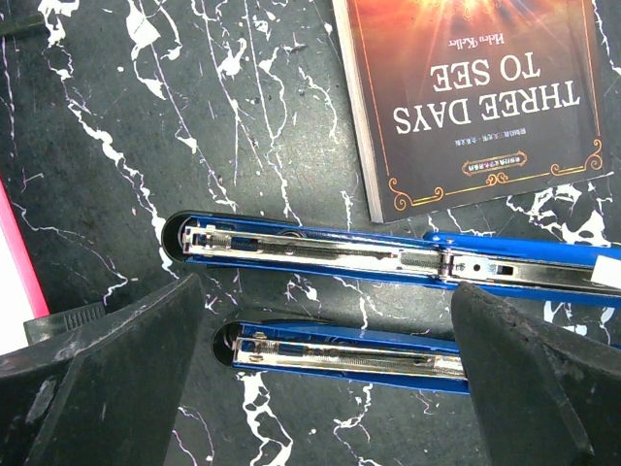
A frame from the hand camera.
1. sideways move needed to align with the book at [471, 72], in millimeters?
Right by 77 millimeters.
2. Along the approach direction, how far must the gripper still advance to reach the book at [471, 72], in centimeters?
12.9 centimeters.
